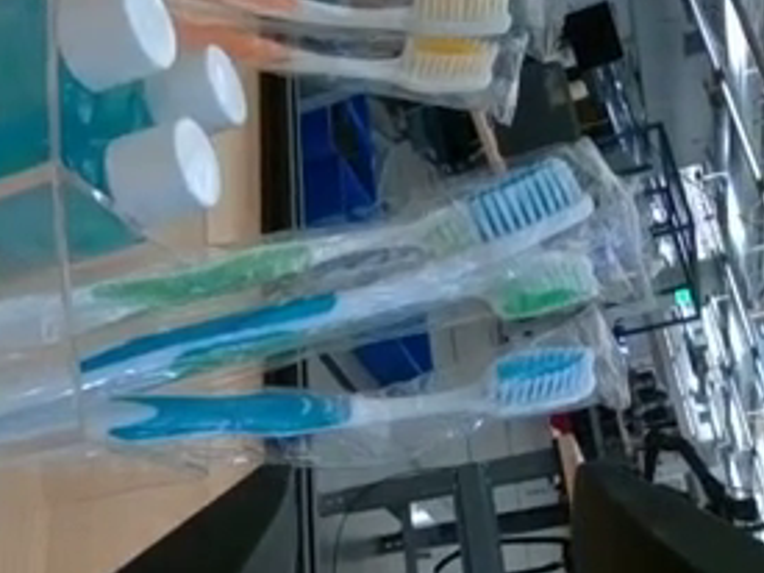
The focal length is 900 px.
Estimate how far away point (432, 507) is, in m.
2.990
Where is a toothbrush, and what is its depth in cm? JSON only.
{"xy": [12, 413], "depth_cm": 19.7}
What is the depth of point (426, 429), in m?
0.219
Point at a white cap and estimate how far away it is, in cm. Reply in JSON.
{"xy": [165, 184], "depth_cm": 21.0}
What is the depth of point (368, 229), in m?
0.213
